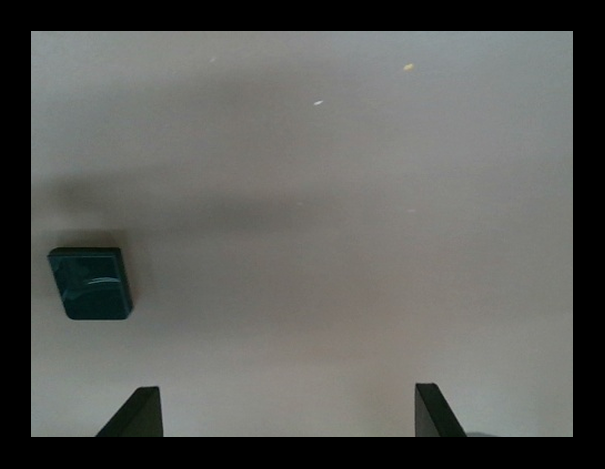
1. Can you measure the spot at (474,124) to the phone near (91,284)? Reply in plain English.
They're about 41.2 cm apart.
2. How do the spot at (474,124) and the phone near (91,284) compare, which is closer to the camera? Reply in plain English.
Should be the spot at (474,124).
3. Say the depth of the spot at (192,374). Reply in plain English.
Approximately 52.5 cm.
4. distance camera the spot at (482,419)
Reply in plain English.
Its depth is about 53.0 cm.
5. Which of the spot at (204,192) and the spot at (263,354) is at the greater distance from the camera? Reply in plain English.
The spot at (263,354) lies farther out.
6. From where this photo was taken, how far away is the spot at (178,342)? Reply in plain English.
The depth is 50.6 cm.
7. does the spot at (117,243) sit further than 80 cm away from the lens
no
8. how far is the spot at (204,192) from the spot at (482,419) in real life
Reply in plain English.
About 43.7 cm.
